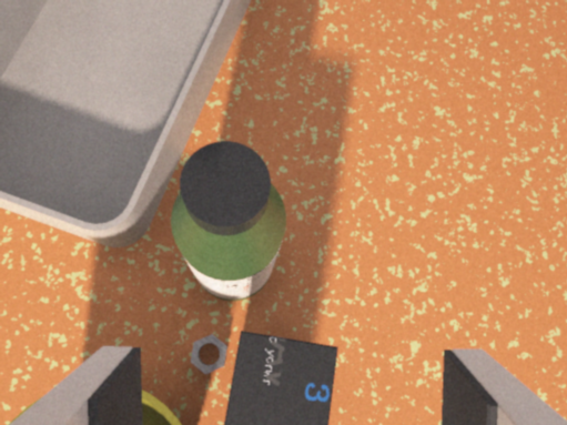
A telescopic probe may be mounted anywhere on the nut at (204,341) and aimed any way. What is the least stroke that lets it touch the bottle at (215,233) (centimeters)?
~2.1 centimetres

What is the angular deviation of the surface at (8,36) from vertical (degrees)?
~0°

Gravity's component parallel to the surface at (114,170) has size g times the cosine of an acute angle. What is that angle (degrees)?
~90°

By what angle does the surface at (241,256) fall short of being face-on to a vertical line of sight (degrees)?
~70°

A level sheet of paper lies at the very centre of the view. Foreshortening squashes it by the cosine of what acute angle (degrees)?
~16°

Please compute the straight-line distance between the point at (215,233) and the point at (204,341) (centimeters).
~13.4 centimetres

